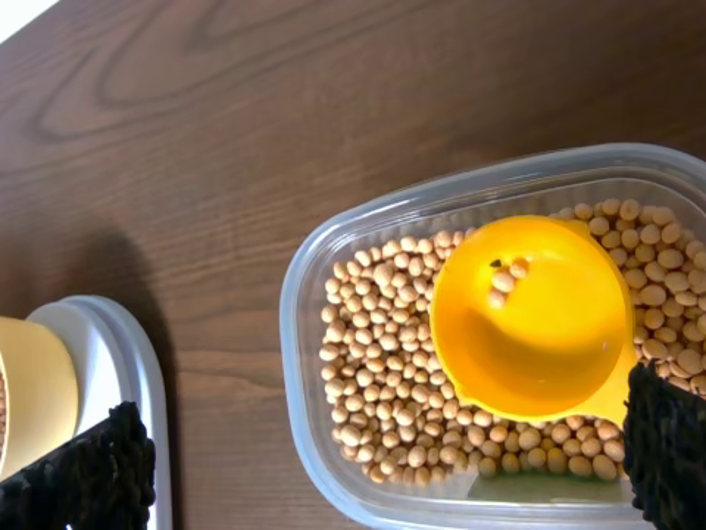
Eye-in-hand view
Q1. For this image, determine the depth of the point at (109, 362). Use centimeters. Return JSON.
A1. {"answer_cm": 29.7}

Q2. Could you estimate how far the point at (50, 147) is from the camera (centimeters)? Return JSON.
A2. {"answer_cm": 41.2}

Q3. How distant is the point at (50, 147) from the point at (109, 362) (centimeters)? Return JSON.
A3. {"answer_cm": 22.5}

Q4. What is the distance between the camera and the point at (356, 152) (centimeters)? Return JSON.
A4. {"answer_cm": 26.5}

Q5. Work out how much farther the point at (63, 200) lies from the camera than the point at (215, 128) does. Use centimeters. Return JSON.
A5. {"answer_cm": 7.8}

